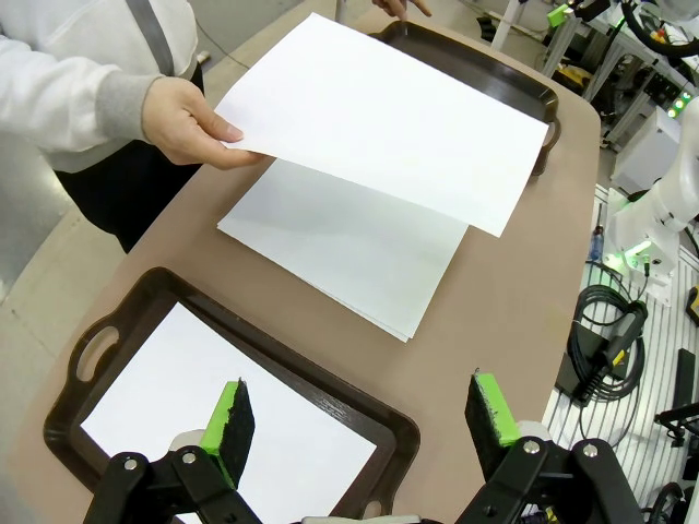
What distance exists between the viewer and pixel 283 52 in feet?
1.30

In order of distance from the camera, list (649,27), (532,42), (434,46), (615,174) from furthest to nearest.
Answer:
(532,42) > (615,174) > (649,27) > (434,46)

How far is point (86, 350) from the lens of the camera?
1.376ft

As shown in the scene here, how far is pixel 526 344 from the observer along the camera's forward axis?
0.50m

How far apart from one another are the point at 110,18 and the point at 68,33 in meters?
0.06

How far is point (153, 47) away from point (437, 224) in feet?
1.62

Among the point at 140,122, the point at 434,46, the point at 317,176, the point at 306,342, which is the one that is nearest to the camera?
the point at 140,122

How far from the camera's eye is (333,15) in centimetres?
223.9

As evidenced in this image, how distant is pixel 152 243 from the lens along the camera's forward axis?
0.50 meters

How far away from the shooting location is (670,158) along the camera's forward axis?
5.046 feet

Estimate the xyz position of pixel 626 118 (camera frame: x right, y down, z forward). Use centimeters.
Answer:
(161.6, -84.2, 176.4)

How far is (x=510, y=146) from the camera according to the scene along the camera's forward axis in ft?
1.24

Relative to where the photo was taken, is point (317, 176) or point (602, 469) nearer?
point (602, 469)

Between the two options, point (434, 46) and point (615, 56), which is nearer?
point (434, 46)

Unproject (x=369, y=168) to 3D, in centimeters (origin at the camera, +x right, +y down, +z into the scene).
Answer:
(2.0, -8.7, 35.5)

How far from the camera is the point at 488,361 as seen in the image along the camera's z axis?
0.48 meters

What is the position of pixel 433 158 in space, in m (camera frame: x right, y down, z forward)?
(0.083, -0.101, 0.366)

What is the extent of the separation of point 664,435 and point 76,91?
3.781 ft

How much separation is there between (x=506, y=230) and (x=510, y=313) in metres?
0.13

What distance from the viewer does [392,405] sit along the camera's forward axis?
44.7 cm

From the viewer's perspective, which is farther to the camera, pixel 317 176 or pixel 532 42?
pixel 532 42

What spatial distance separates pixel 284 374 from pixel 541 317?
36.2 centimetres

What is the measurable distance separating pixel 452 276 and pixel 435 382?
14.8cm
